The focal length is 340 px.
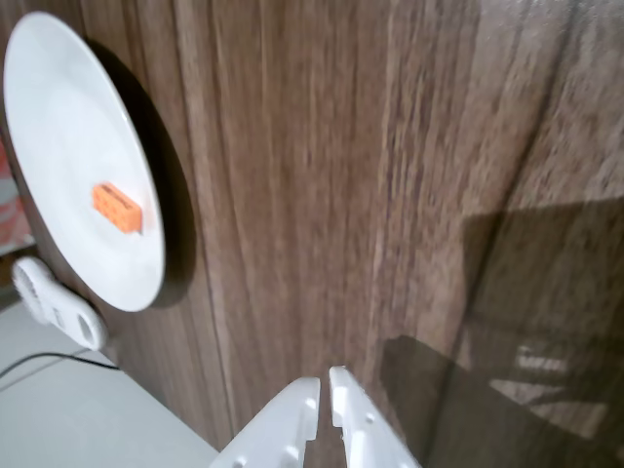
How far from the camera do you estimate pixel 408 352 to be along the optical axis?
138 millimetres

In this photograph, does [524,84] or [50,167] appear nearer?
[524,84]

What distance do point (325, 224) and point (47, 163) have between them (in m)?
0.26

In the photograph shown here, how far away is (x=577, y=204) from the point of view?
8.8cm

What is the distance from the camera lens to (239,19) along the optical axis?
0.445ft

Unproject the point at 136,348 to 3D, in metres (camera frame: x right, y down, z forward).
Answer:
(-0.154, 0.096, 0.352)

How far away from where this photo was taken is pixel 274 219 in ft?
0.53

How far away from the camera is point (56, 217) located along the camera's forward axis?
0.990 ft

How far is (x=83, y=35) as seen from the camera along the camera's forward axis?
0.21 meters

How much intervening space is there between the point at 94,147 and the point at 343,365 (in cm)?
21.9

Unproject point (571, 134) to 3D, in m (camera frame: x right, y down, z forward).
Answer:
(0.072, -0.031, 0.084)

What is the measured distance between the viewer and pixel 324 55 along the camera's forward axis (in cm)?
11.8

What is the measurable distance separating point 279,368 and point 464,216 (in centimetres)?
13.5

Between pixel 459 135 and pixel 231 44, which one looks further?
pixel 231 44

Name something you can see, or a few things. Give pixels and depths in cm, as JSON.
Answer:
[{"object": "plate", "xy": [58, 118], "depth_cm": 24.7}, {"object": "block", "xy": [117, 209], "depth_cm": 22.1}]

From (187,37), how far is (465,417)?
0.659 ft

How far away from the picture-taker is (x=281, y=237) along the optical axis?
6.35 inches

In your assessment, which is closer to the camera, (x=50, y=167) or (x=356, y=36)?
(x=356, y=36)
